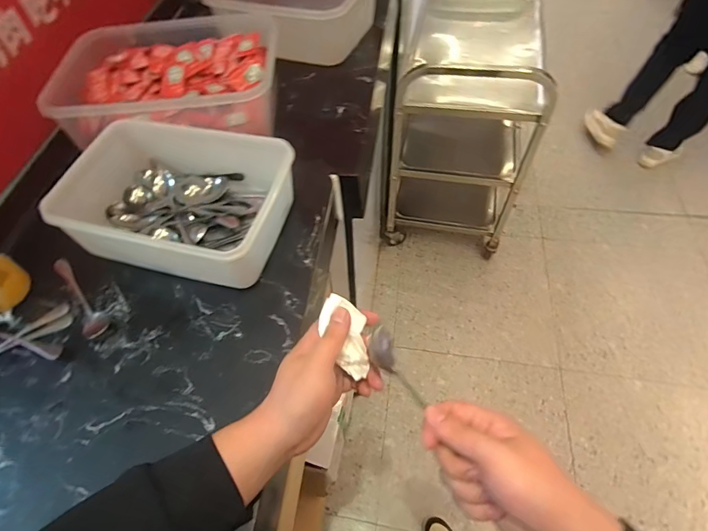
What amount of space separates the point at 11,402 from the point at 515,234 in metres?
2.045

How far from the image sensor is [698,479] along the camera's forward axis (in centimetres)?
150.1

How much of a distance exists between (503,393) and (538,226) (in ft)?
2.947

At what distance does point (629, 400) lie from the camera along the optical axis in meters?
1.645

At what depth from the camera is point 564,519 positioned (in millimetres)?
320

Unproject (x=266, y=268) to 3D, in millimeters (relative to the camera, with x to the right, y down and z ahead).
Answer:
(-116, 4, 544)

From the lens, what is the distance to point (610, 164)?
7.805 feet

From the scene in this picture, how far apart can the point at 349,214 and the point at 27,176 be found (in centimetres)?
57.1

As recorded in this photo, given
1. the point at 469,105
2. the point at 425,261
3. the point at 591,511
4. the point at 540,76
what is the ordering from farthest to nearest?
1. the point at 425,261
2. the point at 469,105
3. the point at 540,76
4. the point at 591,511

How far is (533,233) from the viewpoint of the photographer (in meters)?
2.112

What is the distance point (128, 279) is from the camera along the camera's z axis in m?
0.555

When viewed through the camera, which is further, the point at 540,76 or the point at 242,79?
the point at 540,76

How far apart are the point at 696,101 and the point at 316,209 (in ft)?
7.865

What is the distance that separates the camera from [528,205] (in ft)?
7.252

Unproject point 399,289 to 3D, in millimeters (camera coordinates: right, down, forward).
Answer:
(197, 111, 1940)

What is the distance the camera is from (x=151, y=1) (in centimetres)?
101.1

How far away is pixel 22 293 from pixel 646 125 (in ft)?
9.122

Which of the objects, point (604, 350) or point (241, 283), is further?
point (604, 350)

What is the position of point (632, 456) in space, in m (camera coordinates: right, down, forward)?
(0.947, 0.657, 1.546)

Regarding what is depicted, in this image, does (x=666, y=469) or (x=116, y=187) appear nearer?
(x=116, y=187)

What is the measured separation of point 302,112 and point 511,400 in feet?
4.439

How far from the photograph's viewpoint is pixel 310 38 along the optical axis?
74.7 cm

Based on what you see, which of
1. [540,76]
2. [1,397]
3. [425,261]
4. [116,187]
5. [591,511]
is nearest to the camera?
[591,511]
